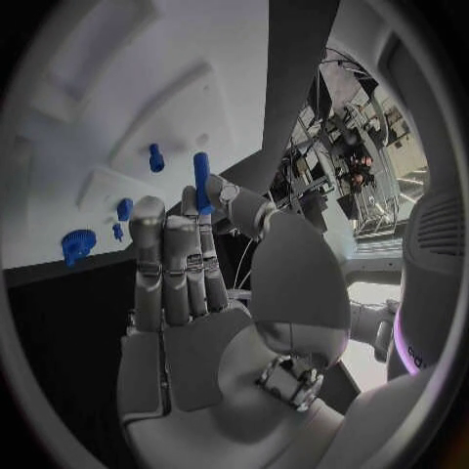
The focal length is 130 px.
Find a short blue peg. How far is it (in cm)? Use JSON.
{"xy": [155, 157], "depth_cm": 9.7}
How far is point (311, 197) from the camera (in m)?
1.186
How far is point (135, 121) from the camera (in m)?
0.073
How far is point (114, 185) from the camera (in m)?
0.110
